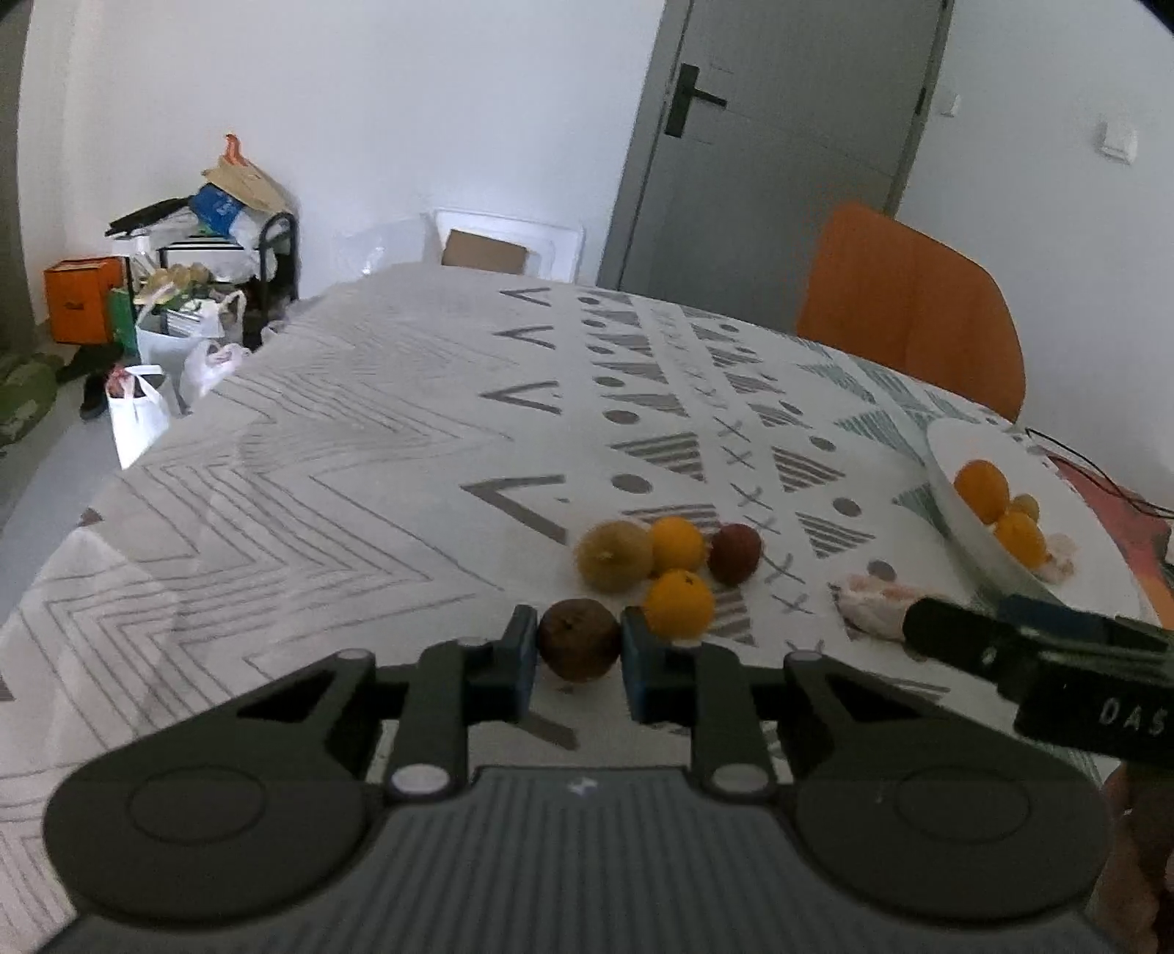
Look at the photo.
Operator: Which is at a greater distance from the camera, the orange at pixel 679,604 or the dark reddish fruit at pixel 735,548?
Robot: The dark reddish fruit is the more distant one.
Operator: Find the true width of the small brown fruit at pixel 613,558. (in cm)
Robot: I'd estimate 2.7cm.
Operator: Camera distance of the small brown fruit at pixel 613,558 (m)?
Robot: I'd say 0.189m.
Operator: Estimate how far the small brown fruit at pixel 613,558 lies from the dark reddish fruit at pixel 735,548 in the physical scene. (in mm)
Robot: approx 53mm
